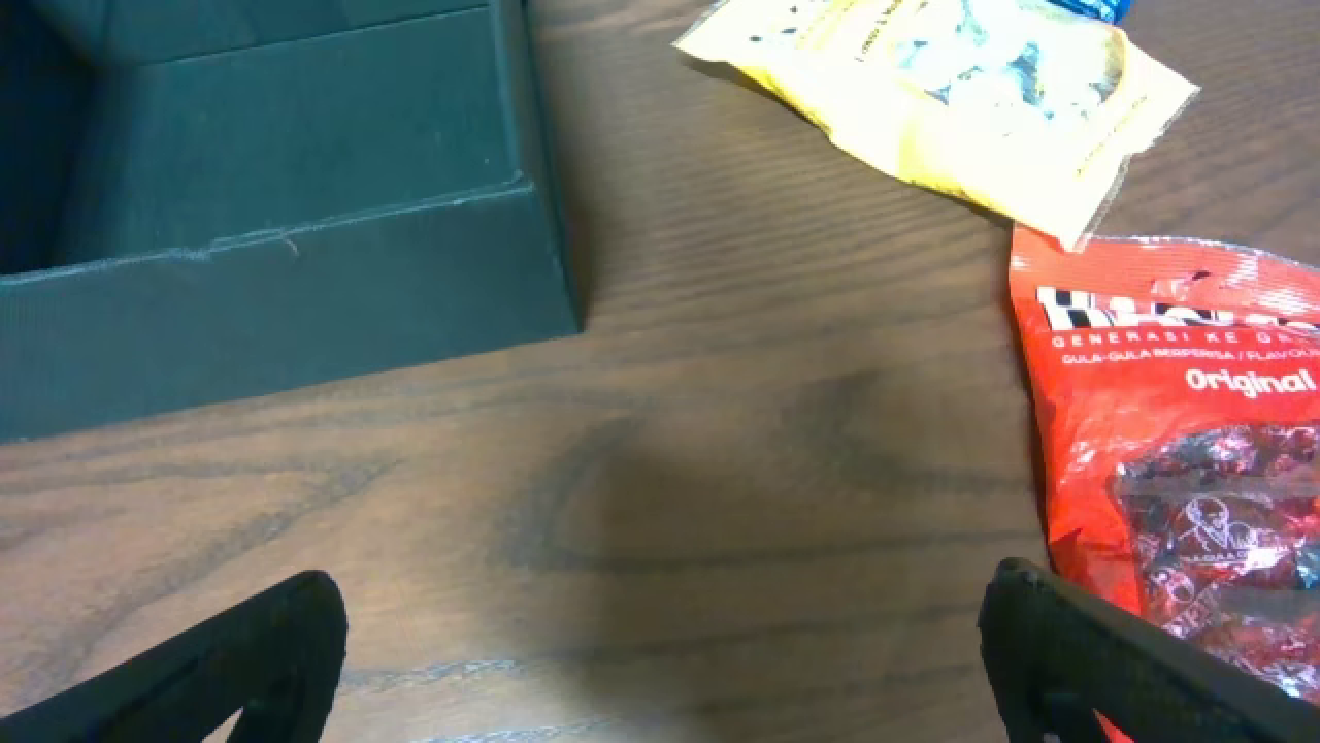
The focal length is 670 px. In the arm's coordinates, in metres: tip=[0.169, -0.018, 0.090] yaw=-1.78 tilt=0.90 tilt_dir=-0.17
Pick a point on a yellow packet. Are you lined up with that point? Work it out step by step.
Yellow packet: at (997, 100)
Where the gripper would land if lowered vertically: (672, 661)
Offset right in the image ≈ 0.115 m
Offset up in the image ≈ 0.179 m
Image right, in the arm's axes = (cos(yaw), sin(yaw)) = (cos(-1.78), sin(-1.78)) = (-0.208, -0.978)
Image up, in the arm's axes = (-sin(yaw), cos(yaw)) = (0.978, -0.208)
Move = offset right × image right + offset up × image up = 0.115 × (-0.208, -0.978) + 0.179 × (0.978, -0.208) = (0.151, -0.150) m
Goal = tip + move = (0.169, -0.018) + (0.151, -0.150) = (0.320, -0.168) m
Distance to move = √(0.151² + (-0.150)²) = 0.213 m
Lined up (within 0.02 m)? 0.213 ≥ 0.02, so no
